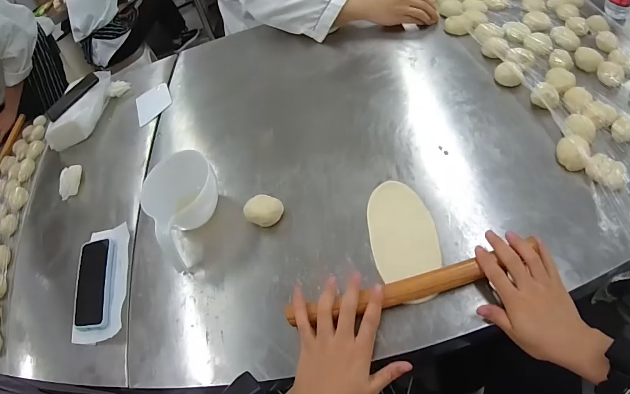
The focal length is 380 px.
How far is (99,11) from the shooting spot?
1.463 metres

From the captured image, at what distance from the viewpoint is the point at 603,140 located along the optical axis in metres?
0.426

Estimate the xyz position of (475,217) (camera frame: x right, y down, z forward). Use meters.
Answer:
(0.196, 0.029, 0.444)

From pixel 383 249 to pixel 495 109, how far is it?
0.943ft

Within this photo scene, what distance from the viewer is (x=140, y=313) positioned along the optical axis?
491mm

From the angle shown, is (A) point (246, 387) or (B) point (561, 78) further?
(B) point (561, 78)

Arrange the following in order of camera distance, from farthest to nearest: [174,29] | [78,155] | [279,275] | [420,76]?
[174,29], [78,155], [420,76], [279,275]

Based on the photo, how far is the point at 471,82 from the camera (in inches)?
23.17

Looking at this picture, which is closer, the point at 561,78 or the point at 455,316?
the point at 455,316

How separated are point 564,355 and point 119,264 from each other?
1.928ft

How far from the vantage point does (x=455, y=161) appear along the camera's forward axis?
19.58 inches

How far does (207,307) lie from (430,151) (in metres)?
0.372

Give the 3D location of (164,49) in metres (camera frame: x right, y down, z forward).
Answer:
(-0.935, -0.835, 2.049)

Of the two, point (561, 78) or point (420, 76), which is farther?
point (420, 76)

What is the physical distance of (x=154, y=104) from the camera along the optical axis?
77.0 centimetres

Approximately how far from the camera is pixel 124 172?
0.678m

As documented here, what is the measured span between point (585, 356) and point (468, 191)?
0.257 metres

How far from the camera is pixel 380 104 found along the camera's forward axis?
59.9 cm

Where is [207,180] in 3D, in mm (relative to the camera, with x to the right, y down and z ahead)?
(-147, -19, 506)

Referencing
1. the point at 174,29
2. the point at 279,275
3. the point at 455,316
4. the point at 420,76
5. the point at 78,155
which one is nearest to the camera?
the point at 455,316

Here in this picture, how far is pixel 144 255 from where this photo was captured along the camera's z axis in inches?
22.06

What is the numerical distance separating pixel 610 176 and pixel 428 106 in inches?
11.84

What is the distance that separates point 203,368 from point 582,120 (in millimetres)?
614
